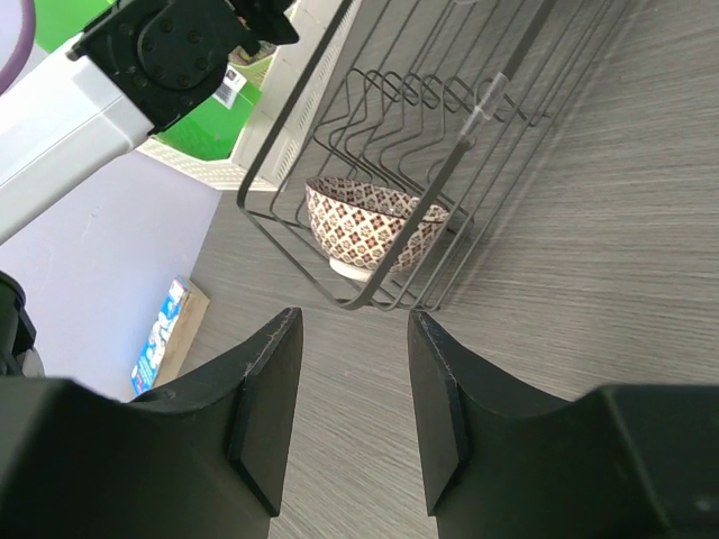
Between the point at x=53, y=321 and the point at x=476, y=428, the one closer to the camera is the point at x=476, y=428.
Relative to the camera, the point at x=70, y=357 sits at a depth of 712 millimeters.
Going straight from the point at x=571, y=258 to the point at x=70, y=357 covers 761 millimeters.
